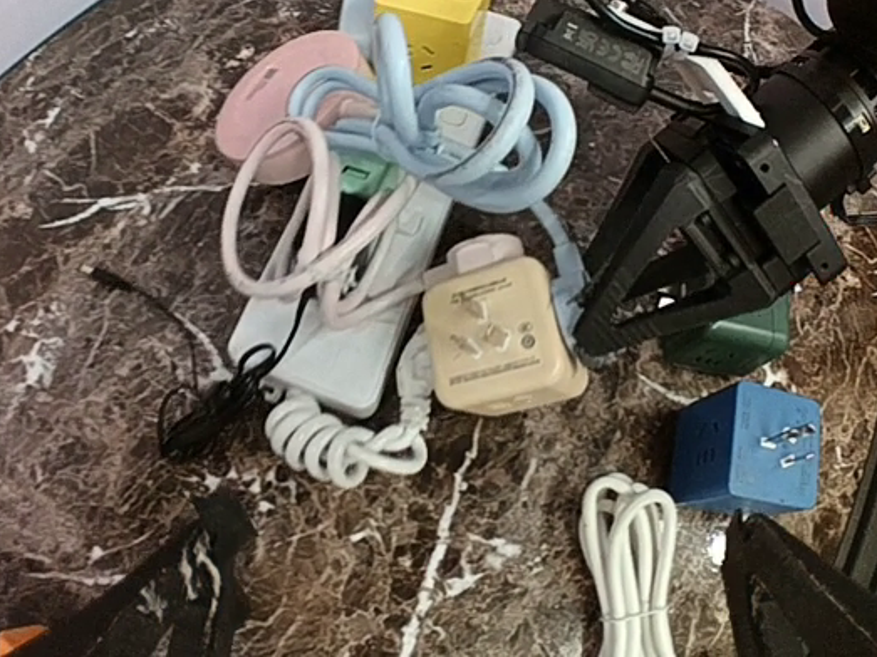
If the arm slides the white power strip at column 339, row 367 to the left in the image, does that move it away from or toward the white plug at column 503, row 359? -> Away from
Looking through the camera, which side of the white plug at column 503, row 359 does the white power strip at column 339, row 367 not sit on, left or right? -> Right
